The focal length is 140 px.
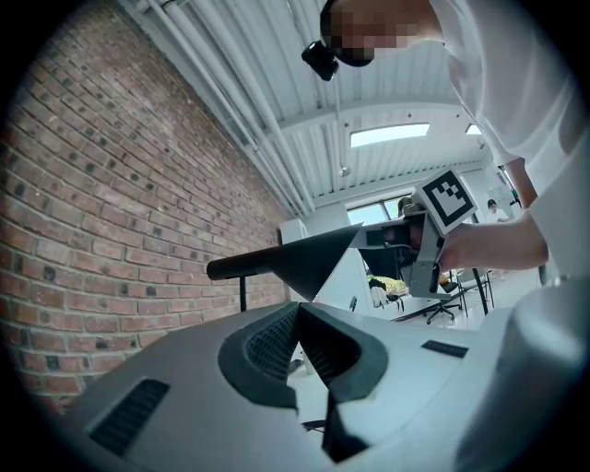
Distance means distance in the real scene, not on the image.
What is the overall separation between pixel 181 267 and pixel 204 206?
0.39 m

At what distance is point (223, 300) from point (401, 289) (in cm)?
326.8

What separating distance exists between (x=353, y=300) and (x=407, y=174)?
3234 mm

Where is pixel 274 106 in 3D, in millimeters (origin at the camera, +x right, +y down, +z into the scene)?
(-261, -1472, 1277)

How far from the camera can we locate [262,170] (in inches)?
68.91

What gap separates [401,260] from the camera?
0.599 ft

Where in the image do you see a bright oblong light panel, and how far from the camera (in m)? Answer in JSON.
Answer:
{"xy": [389, 136], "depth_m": 1.381}

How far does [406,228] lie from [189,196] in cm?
88.3

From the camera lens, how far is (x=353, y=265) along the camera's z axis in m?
2.60

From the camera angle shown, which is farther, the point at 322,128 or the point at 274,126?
the point at 322,128

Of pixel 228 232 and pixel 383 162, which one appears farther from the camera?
pixel 383 162

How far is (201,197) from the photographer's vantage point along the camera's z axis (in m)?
0.72

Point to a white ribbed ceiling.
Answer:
(407, 93)

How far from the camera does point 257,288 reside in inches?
41.93

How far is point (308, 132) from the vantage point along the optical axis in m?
1.69

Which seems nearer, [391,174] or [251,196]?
[251,196]

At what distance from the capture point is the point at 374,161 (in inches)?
93.51

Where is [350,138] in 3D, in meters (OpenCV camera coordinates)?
(0.648, -1.135, 1.426)

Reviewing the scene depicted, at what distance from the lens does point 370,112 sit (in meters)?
1.23
